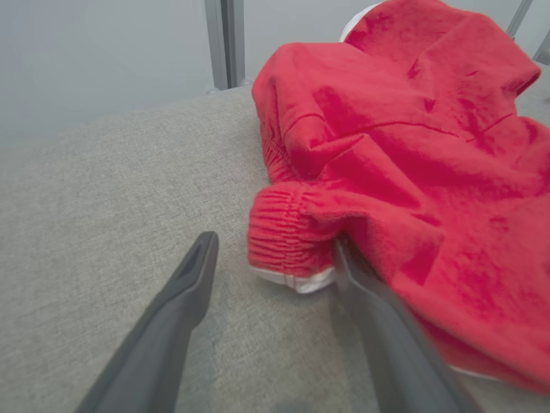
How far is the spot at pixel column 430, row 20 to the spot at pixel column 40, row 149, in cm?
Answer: 31.3 centimeters
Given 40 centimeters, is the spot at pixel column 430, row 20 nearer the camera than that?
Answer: Yes
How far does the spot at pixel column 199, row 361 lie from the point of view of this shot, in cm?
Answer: 9.6 centimeters
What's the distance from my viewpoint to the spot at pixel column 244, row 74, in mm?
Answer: 569 millimeters
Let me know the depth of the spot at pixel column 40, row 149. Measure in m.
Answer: 0.191 meters
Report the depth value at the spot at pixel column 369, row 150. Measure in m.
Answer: 0.120 meters
